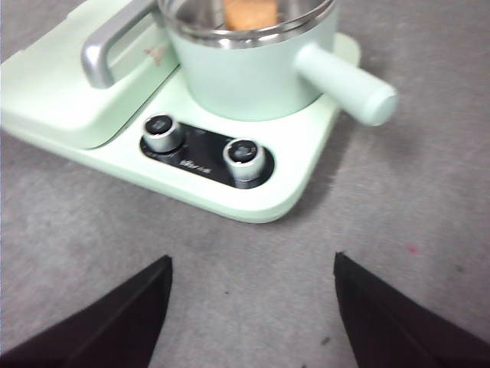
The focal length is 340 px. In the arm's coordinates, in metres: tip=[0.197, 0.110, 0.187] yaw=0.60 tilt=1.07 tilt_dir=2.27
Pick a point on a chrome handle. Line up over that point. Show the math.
Chrome handle: pixel (96, 49)
Where the gripper would land: below the image
Gap right in the image ≈ -0.148 m
Gap up in the image ≈ 0.235 m
Image right, in the arm's axes = (cos(yaw), sin(yaw)) = (cos(0.60), sin(0.60)) = (0.825, 0.565)
Image up, in the arm's axes = (-sin(yaw), cos(yaw)) = (-0.565, 0.825)
Move = gap right * image right + gap up * image up = -0.148 * (0.825, 0.565) + 0.235 * (-0.565, 0.825) = (-0.255, 0.110) m
Target = tip + move = (0.197, 0.110) + (-0.255, 0.110) = (-0.058, 0.220) m
Distance to move = sqrt((-0.255)^2 + 0.110^2) = 0.278 m
Lined up before the move (within 0.02 m)? 0.278 >= 0.02, so no
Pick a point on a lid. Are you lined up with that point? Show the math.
Lid: pixel (50, 100)
Where the gripper would land: below the image
Gap right in the image ≈ -0.208 m
Gap up in the image ≈ 0.216 m
Image right, in the arm's axes = (cos(yaw), sin(yaw)) = (cos(0.60), sin(0.60)) = (0.825, 0.565)
Image up, in the arm's axes = (-sin(yaw), cos(yaw)) = (-0.565, 0.825)
Move = gap right * image right + gap up * image up = -0.208 * (0.825, 0.565) + 0.216 * (-0.565, 0.825) = (-0.294, 0.061) m
Target = tip + move = (0.197, 0.110) + (-0.294, 0.061) = (-0.097, 0.171) m
Distance to move = sqrt((-0.294)^2 + 0.061^2) = 0.300 m
Lined up (within 0.02 m)? 0.300 >= 0.02, so no
